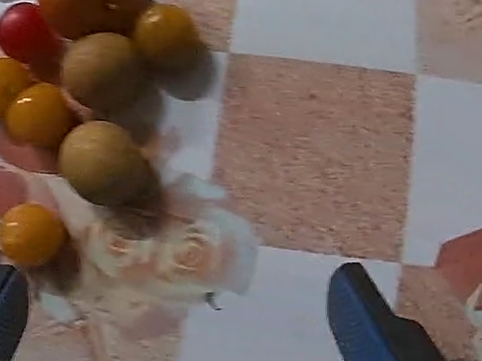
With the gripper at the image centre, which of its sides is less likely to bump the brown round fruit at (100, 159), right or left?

right

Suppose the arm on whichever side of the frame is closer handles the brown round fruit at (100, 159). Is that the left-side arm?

yes

